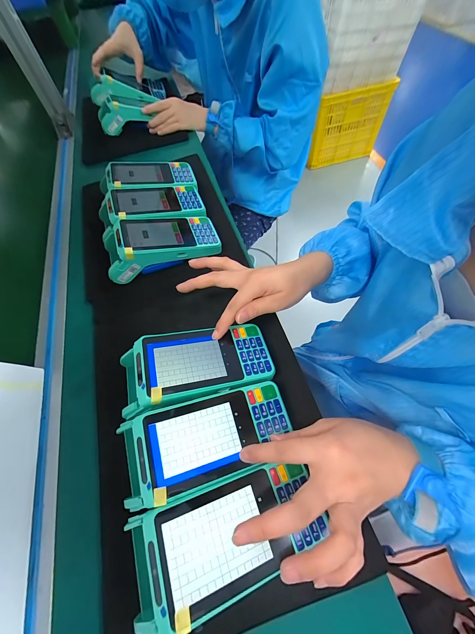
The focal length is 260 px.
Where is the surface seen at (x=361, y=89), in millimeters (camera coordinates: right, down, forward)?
(560, -1029, 1167)

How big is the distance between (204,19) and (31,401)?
28.62 inches

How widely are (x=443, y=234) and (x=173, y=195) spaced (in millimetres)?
379

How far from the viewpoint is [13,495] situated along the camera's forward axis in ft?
0.910

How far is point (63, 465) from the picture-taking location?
0.981 ft

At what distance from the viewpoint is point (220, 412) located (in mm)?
255

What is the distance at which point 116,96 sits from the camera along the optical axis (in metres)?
0.552

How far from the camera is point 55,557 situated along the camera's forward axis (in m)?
0.261

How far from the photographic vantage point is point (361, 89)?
3.831 ft

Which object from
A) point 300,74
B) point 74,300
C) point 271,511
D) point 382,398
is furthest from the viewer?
point 300,74

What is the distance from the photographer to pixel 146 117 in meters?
0.567

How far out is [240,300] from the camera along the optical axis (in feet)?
0.958

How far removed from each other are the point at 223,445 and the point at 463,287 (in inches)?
9.85

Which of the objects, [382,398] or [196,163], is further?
[196,163]

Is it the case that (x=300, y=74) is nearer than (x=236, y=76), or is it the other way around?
(x=300, y=74)

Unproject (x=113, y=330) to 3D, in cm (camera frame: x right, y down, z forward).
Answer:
(-17.7, 2.0, 37.0)

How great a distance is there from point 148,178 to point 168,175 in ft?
0.122

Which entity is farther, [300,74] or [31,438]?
[300,74]

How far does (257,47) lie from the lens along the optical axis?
0.499m

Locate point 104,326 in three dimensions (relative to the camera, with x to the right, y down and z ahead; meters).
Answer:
(-0.191, 0.014, 0.371)

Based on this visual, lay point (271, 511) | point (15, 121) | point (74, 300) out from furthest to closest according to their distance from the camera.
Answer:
point (15, 121), point (74, 300), point (271, 511)

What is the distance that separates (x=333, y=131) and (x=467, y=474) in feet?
5.208

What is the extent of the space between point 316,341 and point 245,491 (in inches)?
13.44
